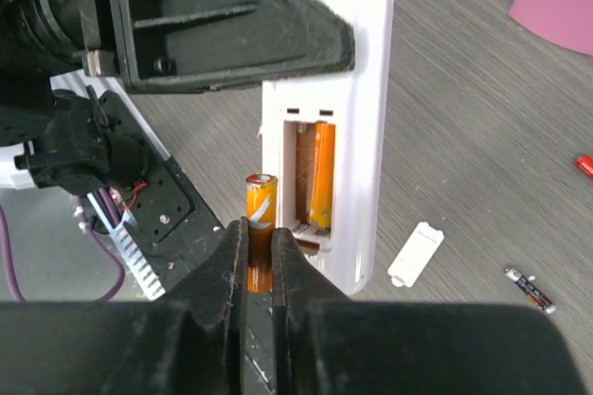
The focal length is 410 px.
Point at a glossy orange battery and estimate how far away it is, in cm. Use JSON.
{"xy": [262, 184], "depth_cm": 13.8}
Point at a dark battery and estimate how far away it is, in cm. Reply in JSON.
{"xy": [513, 274], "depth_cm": 32.5}
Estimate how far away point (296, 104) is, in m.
0.154
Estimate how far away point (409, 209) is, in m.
0.368
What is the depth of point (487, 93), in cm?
35.0
